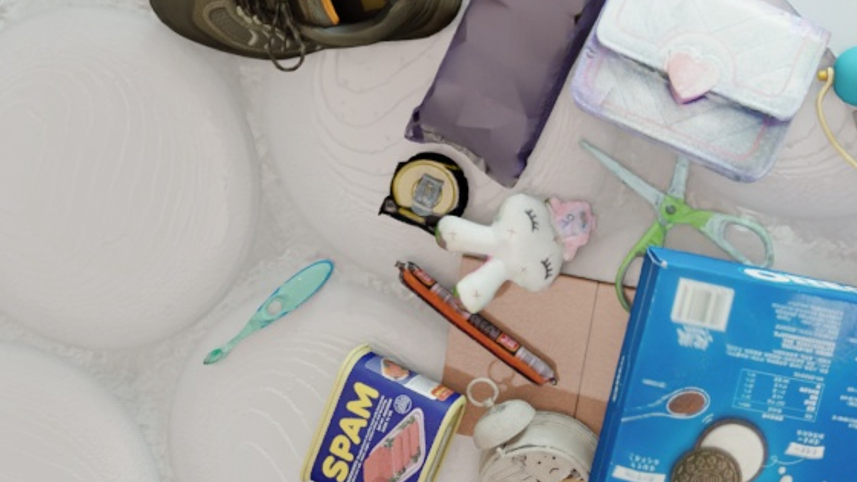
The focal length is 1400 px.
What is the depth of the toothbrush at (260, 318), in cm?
111.1
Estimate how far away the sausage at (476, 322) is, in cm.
107.6
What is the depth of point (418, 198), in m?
1.051
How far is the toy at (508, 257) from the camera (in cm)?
105.1
